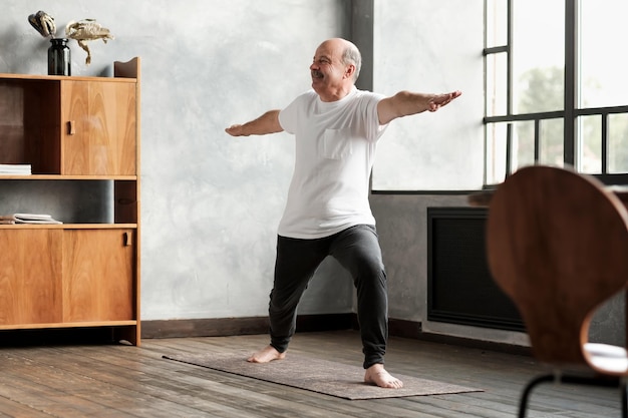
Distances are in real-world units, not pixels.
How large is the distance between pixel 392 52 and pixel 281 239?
2256 mm

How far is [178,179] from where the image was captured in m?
6.23

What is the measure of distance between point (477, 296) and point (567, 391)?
154 cm

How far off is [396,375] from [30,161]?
94.3 inches

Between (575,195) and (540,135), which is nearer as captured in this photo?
(575,195)

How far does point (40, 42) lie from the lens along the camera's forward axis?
5.84 metres

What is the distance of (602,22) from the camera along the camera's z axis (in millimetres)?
5543

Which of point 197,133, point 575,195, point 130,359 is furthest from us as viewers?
point 197,133

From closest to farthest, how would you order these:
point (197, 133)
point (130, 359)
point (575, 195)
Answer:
point (575, 195), point (130, 359), point (197, 133)

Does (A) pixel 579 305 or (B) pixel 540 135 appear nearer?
(A) pixel 579 305

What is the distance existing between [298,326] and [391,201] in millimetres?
957

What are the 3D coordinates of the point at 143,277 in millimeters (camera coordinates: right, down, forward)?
(-971, 390, 6141)

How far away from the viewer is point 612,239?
6.34 ft

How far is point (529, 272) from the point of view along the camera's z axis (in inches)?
80.2

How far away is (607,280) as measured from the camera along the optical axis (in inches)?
76.4

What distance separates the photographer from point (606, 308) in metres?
5.13

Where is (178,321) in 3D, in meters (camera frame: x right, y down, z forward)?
(-0.79, 0.65, 6.22)

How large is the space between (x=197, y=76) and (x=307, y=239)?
6.55 feet

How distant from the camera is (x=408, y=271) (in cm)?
636

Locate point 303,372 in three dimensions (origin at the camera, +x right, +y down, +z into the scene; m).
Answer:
(-0.05, 0.72, 4.73)

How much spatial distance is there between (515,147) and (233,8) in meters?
1.86

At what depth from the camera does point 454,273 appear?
603 centimetres

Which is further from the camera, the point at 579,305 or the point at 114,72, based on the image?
the point at 114,72
